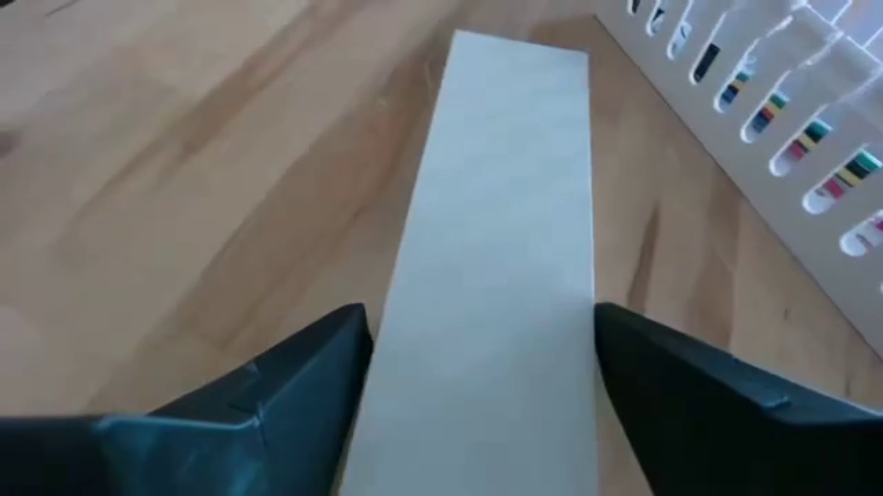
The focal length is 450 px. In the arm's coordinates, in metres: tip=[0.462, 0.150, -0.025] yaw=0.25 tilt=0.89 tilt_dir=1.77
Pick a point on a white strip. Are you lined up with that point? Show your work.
White strip: at (476, 420)
Spot straight below the gripper: (485, 325)
Offset right in the picture ≈ -0.004 m
Offset up in the picture ≈ -0.024 m
Picture right, in the arm's axes = (cos(yaw), sin(yaw)) = (cos(0.25), sin(0.25)) = (0.969, 0.247)
Picture up, in the arm's axes = (-sin(yaw), cos(yaw)) = (-0.247, 0.969)
Move = offset right × picture right + offset up × picture up = -0.004 × (0.969, 0.247) + (-0.024) × (-0.247, 0.969) = (0.002, -0.024) m
Target = tip + move = (0.462, 0.150) + (0.002, -0.024) = (0.464, 0.126) m
Length of the move = √(0.002² + (-0.024)²) = 0.024 m
Lined up (within 0.02 m)? 0.024 ≥ 0.02, so no
